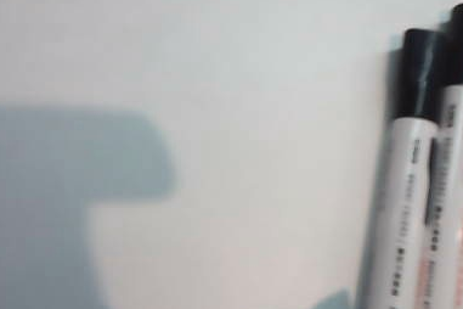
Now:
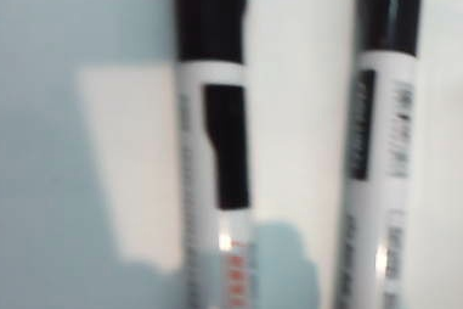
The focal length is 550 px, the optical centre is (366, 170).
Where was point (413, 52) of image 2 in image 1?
out of view
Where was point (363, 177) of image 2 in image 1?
out of view
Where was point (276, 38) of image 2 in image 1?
out of view
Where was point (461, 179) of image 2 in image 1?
out of view
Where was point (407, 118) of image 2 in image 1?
out of view
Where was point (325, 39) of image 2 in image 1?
out of view
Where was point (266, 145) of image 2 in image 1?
out of view
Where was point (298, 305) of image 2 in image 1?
out of view
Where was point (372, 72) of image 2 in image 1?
out of view
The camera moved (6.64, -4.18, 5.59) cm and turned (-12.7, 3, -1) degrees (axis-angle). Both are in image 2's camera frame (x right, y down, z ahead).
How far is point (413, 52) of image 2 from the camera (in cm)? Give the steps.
Match in image 1: out of view, so can't triangulate
Depth by eye ≈ 14.1 cm
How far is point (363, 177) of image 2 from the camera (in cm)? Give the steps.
Match in image 1: out of view, so can't triangulate
Depth by eye ≈ 13.9 cm
